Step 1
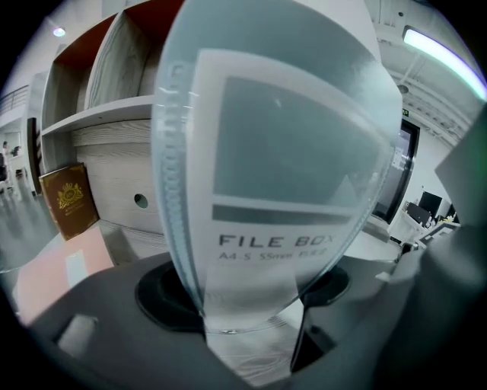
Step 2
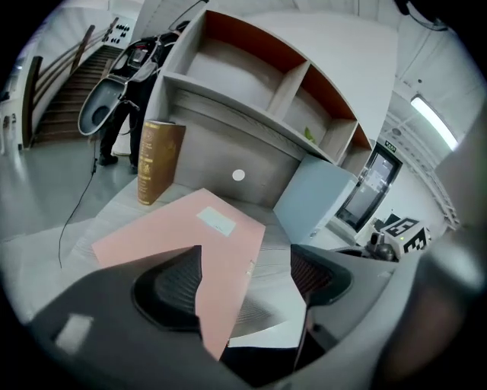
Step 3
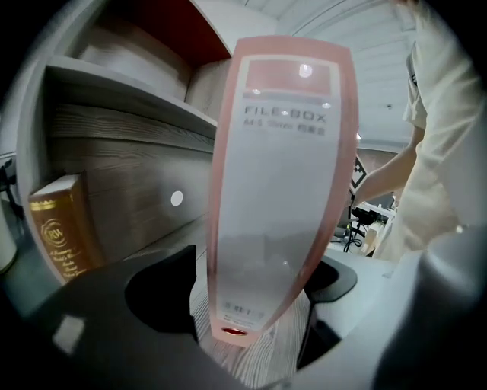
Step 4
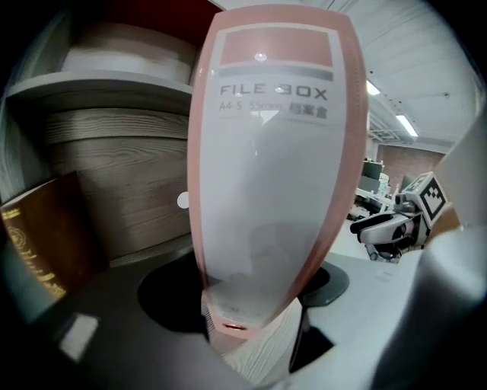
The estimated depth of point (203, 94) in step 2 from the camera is 25.5 cm.
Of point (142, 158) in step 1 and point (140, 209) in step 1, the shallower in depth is point (142, 158) in step 1.
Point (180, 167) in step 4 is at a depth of 26.3 cm.
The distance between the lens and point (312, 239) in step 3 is 6.3 cm.
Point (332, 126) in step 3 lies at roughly 4.8 cm from the camera.
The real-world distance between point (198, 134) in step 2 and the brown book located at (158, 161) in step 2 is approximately 17.3 cm.
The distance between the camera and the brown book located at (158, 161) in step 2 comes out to 24.8 cm.
